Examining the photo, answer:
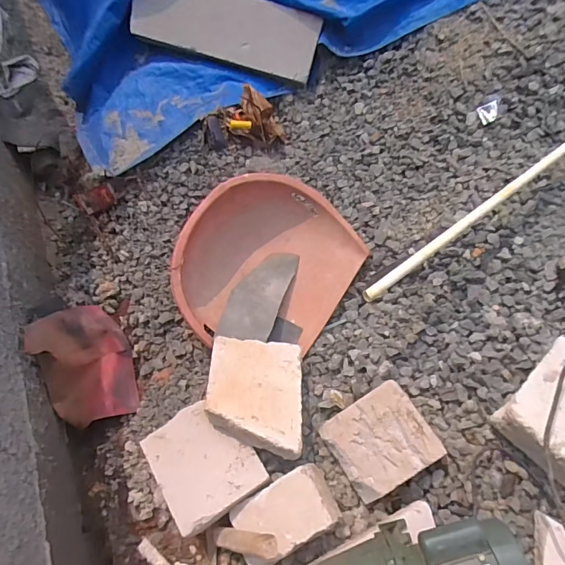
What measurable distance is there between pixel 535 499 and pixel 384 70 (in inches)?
42.49

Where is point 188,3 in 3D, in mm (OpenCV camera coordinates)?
(-262, -774, 1253)

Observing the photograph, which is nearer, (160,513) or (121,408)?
(160,513)

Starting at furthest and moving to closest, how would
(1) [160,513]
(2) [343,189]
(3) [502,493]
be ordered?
(2) [343,189] > (1) [160,513] > (3) [502,493]

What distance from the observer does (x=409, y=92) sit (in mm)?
1177

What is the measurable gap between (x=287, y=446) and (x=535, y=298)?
58.0 centimetres

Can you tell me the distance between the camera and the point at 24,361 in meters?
1.036

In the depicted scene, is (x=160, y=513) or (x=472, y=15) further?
(x=472, y=15)

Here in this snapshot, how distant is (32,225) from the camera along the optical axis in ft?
4.550

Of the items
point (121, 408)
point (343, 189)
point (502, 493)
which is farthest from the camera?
point (343, 189)

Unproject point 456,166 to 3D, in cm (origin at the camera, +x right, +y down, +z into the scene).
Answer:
(41.3, -27.5, 107.2)

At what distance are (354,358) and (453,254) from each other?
31.5cm

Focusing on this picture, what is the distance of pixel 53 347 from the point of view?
104.3cm

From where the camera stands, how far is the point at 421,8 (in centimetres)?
118.0

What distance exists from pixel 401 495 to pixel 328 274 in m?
0.497

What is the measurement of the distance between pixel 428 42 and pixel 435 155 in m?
0.325

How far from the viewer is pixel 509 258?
0.951 m

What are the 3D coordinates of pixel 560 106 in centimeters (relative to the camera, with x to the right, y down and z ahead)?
(64.8, -41.1, 105.2)

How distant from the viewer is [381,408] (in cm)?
88.6

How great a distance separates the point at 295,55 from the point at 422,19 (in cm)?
35.7

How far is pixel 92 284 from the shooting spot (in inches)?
49.83

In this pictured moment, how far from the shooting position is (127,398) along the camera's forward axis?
1066mm

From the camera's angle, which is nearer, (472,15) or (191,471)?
(191,471)
